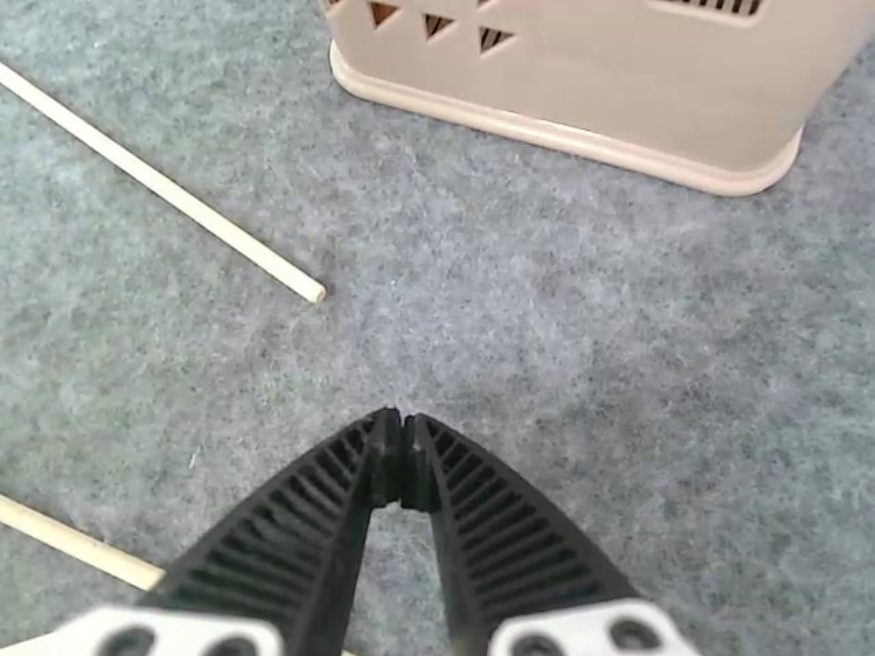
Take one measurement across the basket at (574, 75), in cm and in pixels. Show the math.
Real span ≈ 12.7 cm
Edge pixels: (364, 98), (819, 98)
Apparent span = 819 - 364 = 455 px
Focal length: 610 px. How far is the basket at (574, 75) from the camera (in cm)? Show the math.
Depth = focal length * real span / apparent span = 610 * 12.7 / 455 = 17.0 cm
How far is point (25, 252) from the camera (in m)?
0.19
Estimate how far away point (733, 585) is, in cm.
14.3
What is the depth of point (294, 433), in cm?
16.4
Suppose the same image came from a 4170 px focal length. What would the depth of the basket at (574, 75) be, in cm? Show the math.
Depth = focal length * real span / apparent span = 4170 * 12.7 / 455 = 116.4 cm
